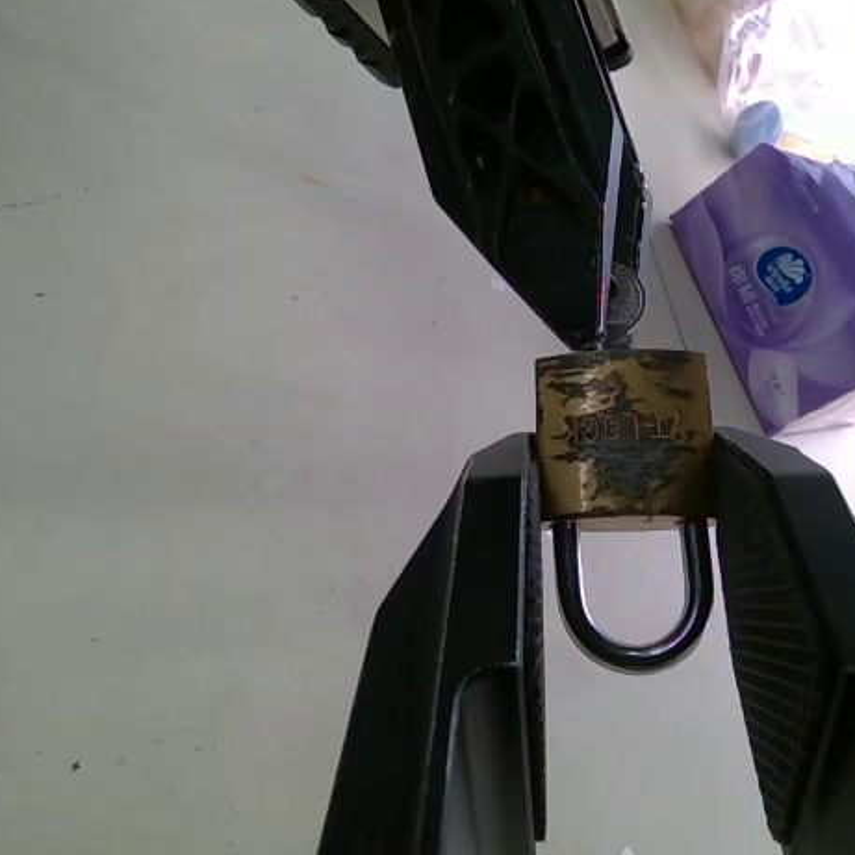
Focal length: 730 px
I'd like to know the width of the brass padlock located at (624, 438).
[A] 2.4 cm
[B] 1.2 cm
A
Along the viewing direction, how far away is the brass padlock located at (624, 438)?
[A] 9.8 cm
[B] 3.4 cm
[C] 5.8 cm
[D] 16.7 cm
A
